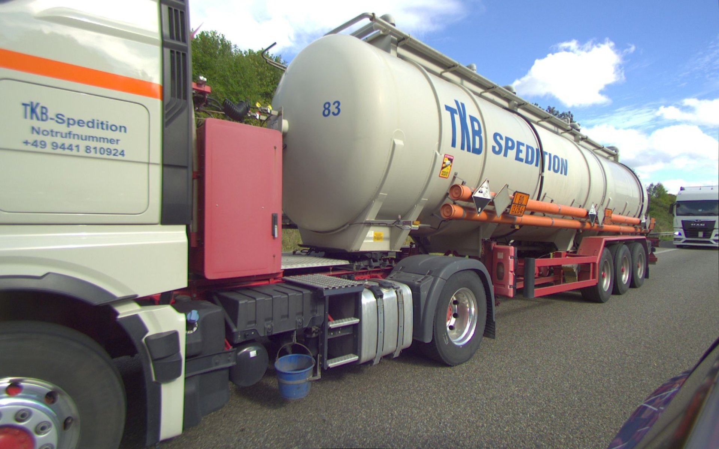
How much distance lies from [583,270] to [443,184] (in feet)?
14.6

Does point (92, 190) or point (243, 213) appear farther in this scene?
point (243, 213)

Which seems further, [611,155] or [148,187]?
[611,155]

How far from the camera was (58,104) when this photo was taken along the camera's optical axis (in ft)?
5.75

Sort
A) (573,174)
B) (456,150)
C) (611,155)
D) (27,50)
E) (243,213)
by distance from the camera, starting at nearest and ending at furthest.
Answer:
(27,50) → (243,213) → (456,150) → (573,174) → (611,155)

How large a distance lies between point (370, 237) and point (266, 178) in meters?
1.52

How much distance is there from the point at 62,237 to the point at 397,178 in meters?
2.68

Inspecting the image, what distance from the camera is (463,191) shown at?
405cm

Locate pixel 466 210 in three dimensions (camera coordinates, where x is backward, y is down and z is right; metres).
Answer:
(-4.17, -0.11, 1.26)

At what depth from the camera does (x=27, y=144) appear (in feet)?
5.48

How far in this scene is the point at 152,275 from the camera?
3.44 metres

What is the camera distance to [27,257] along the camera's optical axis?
1.66 metres

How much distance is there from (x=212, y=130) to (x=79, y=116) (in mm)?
982

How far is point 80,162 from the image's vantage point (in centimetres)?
180

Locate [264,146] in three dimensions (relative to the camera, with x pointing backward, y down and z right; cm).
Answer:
(-279, -54, -68)

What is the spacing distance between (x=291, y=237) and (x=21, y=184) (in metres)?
1.65

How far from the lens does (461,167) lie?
4284 millimetres

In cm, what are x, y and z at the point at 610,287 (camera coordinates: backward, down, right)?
(-726, 126, 499)

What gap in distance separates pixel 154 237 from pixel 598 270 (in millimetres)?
7306

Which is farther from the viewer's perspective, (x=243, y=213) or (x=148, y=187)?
(x=243, y=213)

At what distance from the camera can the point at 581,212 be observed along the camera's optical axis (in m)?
6.34

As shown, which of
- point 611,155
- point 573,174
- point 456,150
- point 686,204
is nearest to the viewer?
point 456,150

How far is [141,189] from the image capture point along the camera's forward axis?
6.50 feet
